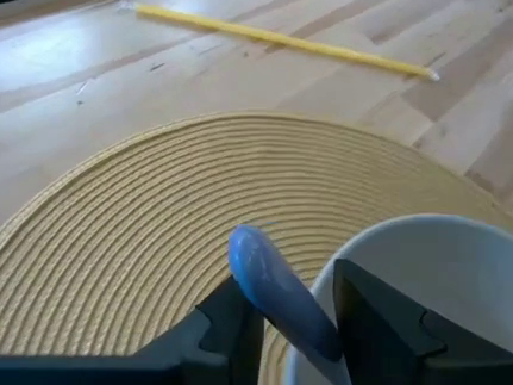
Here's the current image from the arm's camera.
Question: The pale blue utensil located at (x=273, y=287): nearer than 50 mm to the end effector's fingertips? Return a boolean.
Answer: true

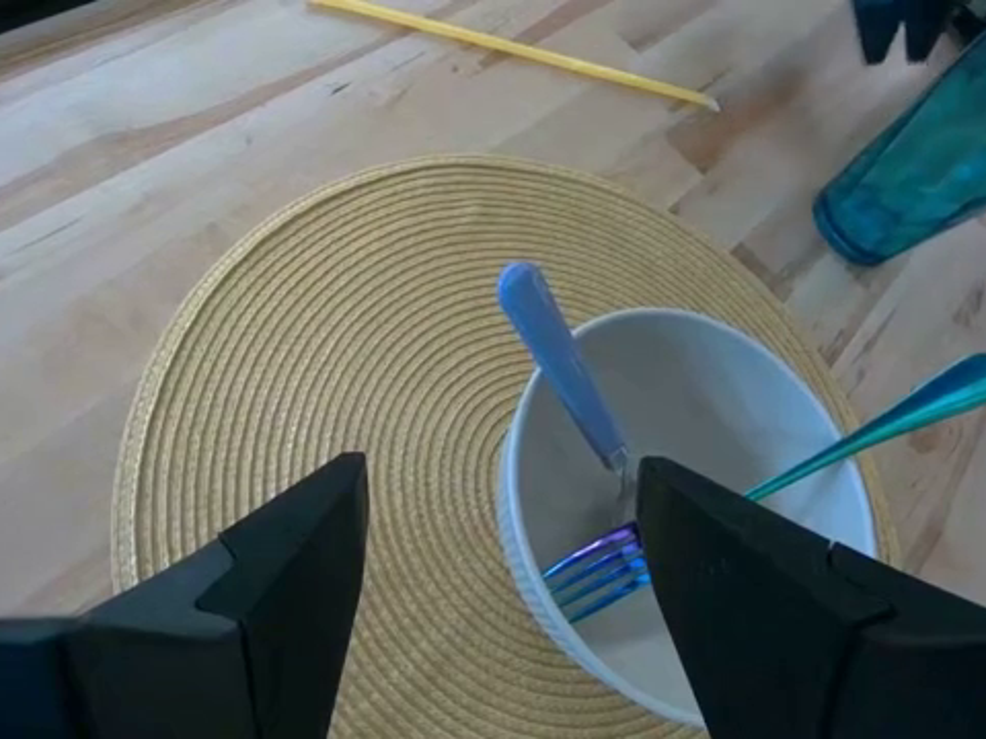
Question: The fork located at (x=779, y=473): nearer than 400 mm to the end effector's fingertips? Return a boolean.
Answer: true

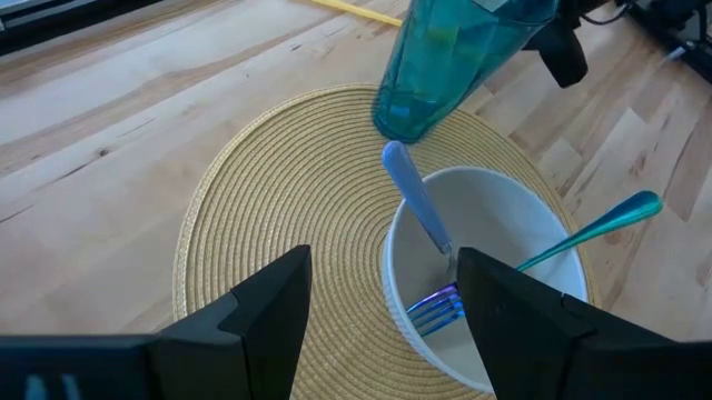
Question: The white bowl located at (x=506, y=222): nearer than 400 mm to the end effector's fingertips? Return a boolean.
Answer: true

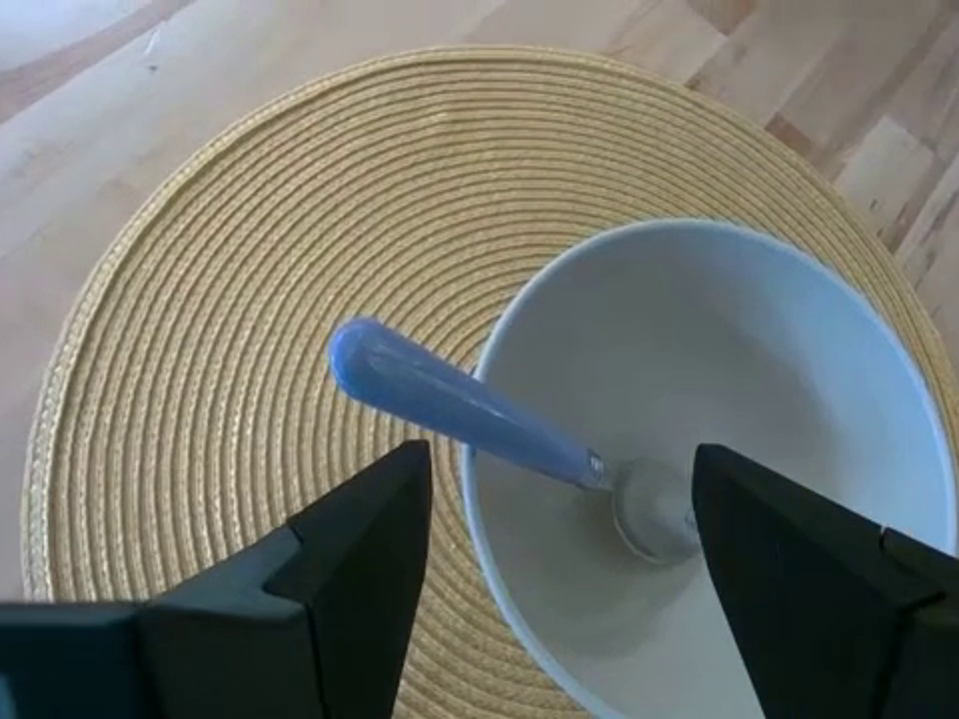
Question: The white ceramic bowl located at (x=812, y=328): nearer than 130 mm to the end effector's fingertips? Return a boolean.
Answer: false

